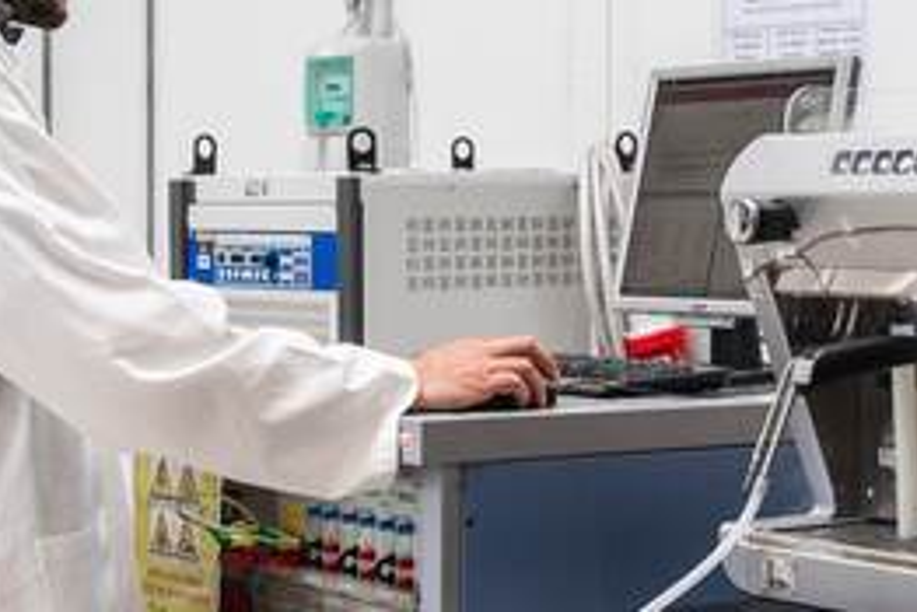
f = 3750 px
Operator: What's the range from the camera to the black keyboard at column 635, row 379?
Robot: That's 4781 mm.
